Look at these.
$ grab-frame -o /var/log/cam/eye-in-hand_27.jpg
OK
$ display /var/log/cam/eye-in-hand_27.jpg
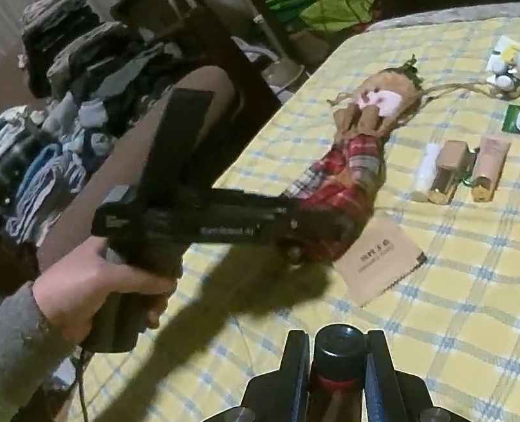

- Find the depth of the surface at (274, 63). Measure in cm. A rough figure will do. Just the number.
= 137
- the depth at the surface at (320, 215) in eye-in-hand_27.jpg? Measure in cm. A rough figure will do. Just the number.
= 30
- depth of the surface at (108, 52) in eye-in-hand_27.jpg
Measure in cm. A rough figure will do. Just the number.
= 105
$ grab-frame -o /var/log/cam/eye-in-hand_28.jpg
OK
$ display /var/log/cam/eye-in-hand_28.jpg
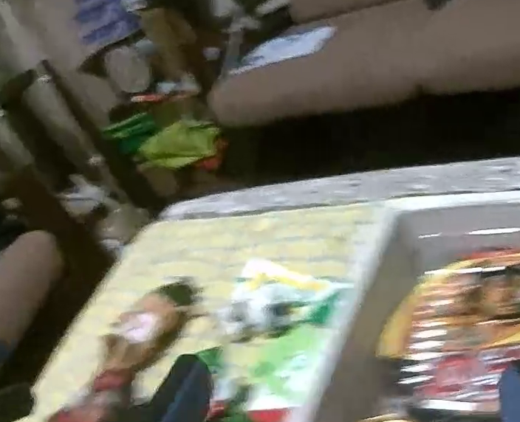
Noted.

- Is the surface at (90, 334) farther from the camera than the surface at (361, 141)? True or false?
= False
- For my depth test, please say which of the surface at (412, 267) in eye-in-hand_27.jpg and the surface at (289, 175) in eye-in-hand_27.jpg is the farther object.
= surface at (289, 175) in eye-in-hand_27.jpg
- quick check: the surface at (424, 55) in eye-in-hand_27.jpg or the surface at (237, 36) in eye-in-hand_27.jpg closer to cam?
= surface at (424, 55) in eye-in-hand_27.jpg
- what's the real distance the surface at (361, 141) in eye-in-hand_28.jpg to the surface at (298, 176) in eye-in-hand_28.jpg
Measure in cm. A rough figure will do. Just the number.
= 25
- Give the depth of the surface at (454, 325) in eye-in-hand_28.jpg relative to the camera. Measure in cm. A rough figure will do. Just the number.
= 29
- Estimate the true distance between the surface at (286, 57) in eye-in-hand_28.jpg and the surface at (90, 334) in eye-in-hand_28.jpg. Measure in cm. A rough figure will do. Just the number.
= 90
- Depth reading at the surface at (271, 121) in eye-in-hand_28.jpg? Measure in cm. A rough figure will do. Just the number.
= 120
